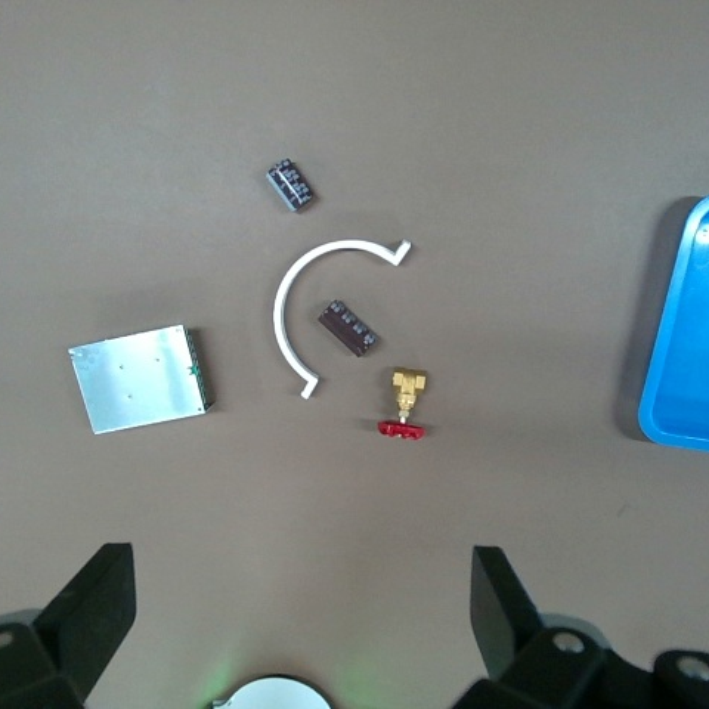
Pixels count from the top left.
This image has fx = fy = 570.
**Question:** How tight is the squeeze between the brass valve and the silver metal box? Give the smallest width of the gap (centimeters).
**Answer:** 20.0

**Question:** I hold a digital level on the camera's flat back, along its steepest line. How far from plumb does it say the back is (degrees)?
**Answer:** 80

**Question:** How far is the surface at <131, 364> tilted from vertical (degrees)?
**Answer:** 89

